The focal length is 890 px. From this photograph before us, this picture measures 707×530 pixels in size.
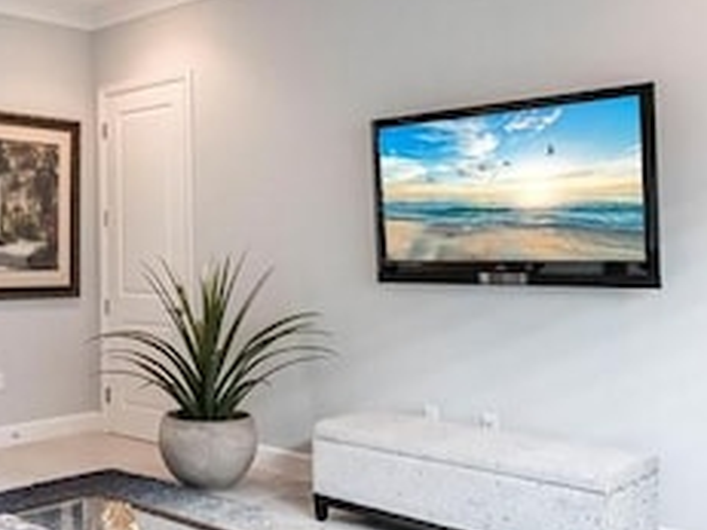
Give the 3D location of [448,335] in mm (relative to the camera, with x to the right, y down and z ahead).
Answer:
(402, 333, 4514)

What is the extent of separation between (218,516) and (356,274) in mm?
1437

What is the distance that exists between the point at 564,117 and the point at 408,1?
3.47 feet

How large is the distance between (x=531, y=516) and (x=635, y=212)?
1.27m

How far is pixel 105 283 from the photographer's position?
591 cm

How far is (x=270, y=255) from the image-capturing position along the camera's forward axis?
5114mm

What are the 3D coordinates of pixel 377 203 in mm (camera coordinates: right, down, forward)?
(83, -307, 4617)

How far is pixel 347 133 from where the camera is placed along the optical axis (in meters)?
4.83

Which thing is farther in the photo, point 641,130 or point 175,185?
point 175,185

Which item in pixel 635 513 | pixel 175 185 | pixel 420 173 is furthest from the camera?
pixel 175 185

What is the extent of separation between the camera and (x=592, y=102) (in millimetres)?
4015

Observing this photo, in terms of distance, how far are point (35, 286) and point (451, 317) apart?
267 cm

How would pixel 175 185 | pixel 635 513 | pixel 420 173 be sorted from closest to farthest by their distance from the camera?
pixel 635 513
pixel 420 173
pixel 175 185

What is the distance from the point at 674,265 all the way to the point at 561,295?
1.53 feet

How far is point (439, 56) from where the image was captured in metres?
4.53

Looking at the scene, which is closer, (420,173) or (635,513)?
(635,513)

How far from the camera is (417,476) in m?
3.92

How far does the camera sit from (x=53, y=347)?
5627mm

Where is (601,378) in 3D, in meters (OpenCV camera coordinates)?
(0.97, 0.47, 4.12)

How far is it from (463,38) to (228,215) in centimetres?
168

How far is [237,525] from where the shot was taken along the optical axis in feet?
13.3

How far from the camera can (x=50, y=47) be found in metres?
5.62

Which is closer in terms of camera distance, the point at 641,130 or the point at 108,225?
the point at 641,130
